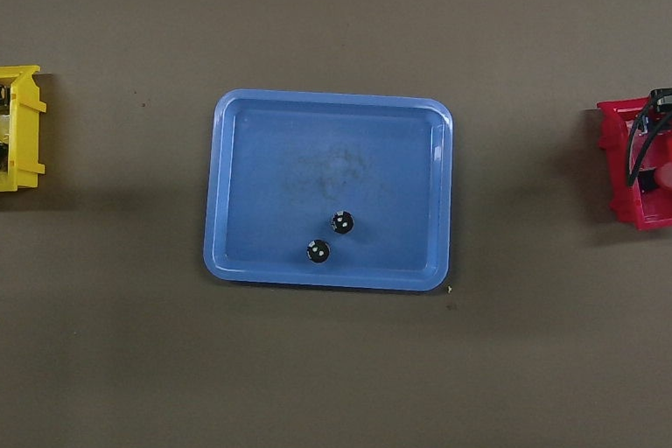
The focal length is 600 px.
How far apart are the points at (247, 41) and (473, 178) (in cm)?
38.3
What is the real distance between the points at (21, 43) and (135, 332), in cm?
45.1
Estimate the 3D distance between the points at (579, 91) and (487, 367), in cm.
41.3
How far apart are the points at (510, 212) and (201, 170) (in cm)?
44.3
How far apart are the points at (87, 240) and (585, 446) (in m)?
0.74
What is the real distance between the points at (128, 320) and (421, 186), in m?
0.45
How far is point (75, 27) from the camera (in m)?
0.88
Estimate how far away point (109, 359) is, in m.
0.82
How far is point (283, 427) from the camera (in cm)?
81.5
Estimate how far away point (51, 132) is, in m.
0.85
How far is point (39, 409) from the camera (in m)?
0.81
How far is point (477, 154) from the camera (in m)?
0.85
